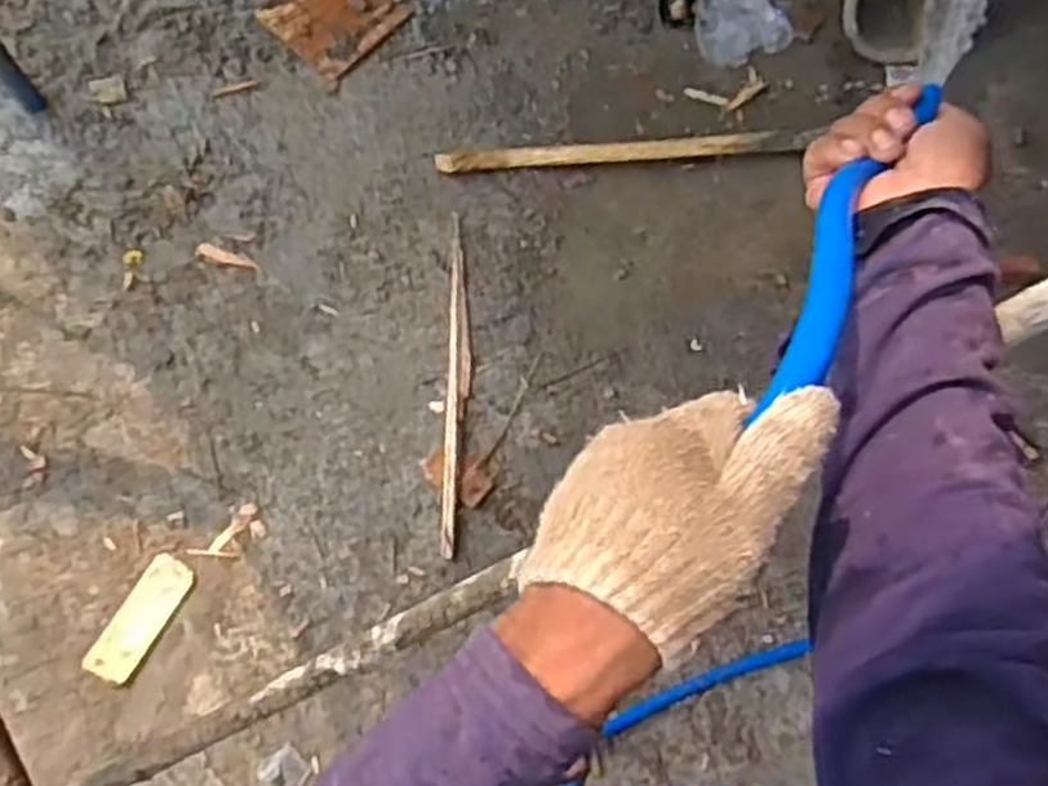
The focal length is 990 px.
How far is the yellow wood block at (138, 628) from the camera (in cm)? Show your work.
Edge pixels: (183, 560), (98, 680)
Physical size: about 20.7 cm
Size in the image = sqrt((183 - 98)^2 + (680 - 560)^2) = 147 px
Distance from the camera = focal length * physical size / size in the image = 990 * 20.7 / 147 = 139.4 cm
